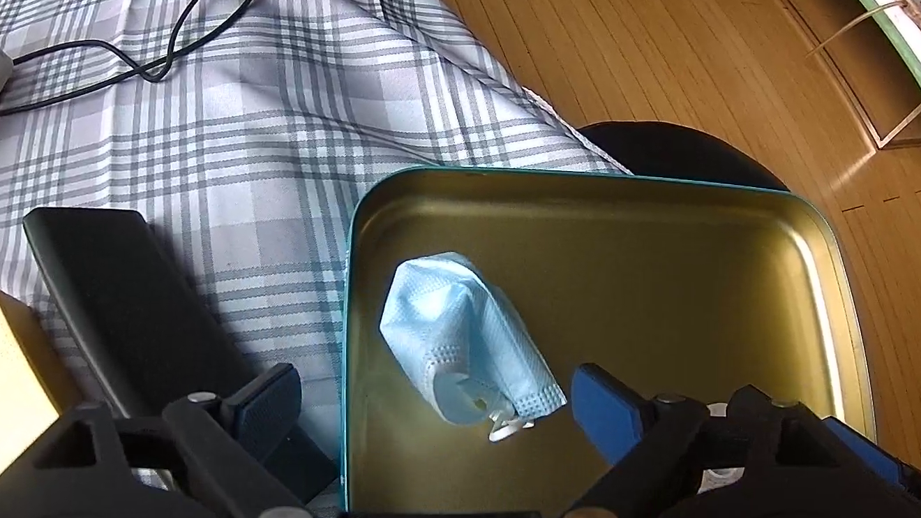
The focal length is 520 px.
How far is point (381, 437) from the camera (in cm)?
22.5
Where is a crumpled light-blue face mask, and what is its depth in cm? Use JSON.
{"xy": [463, 336], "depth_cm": 19.2}
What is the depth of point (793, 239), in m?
0.296
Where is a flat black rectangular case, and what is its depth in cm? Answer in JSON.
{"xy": [128, 301], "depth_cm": 18.4}
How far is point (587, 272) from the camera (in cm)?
27.5
